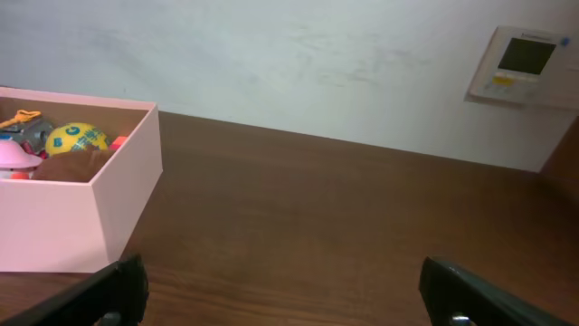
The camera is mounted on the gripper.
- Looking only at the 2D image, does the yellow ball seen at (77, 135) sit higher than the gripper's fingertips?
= Yes
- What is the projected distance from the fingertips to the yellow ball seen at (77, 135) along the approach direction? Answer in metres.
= 0.250
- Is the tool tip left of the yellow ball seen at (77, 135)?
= No
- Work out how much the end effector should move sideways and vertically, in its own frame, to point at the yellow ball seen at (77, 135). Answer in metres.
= 0.248 to the left; 0.042 down
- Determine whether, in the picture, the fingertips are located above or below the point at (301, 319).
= Above
